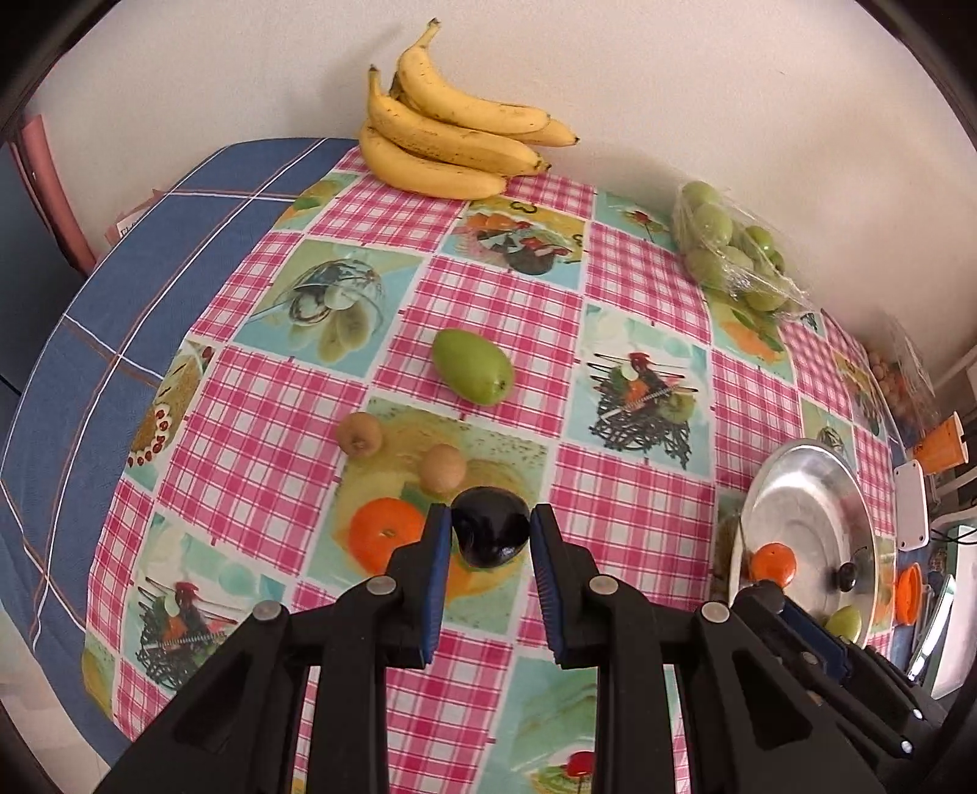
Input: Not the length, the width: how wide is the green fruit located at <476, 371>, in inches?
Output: The green fruit located at <476, 371>: about 1.4 in.
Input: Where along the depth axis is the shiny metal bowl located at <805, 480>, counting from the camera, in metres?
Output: It's about 0.238 m away.
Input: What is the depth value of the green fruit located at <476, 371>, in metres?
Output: About 0.208 m.
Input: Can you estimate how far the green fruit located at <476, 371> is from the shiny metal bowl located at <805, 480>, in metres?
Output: Around 0.299 m.
